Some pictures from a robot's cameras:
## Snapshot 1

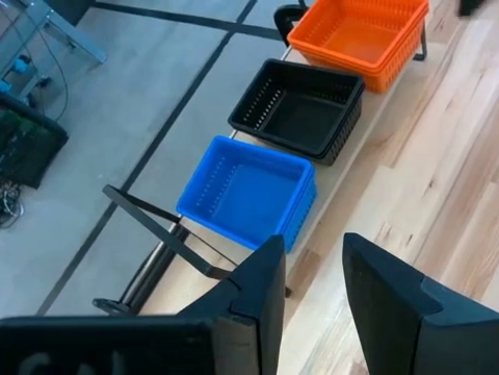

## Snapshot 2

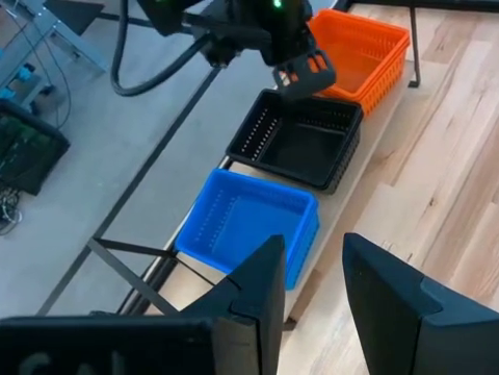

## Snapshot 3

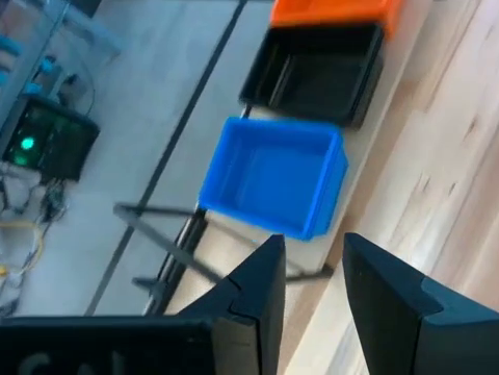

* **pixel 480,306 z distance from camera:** 5.8 centimeters.
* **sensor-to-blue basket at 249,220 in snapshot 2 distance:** 46.5 centimeters.
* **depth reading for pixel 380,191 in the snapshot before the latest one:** 45.0 centimeters.
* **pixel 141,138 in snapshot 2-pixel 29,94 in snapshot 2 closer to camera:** Pixel 141,138 in snapshot 2.
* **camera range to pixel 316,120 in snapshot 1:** 47.0 centimeters.
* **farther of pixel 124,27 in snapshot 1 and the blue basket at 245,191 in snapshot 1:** Pixel 124,27 in snapshot 1.
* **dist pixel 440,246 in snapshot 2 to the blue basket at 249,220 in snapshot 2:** 24.6 centimeters.
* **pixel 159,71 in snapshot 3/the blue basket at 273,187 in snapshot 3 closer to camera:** The blue basket at 273,187 in snapshot 3.
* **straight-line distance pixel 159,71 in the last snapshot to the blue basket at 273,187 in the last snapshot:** 233.1 centimeters.
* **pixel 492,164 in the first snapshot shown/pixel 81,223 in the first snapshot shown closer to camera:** Pixel 492,164 in the first snapshot shown.
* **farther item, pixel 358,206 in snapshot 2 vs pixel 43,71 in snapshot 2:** Pixel 43,71 in snapshot 2.
